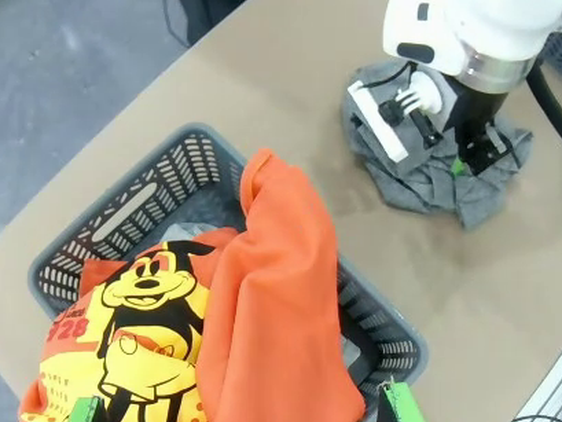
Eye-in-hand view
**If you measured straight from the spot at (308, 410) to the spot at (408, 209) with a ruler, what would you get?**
27.4 cm

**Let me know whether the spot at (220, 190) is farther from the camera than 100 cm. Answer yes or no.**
no

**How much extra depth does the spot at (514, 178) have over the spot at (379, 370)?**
8.7 cm

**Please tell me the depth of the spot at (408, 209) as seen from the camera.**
55.6 cm

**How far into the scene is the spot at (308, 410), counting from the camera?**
36.6 cm

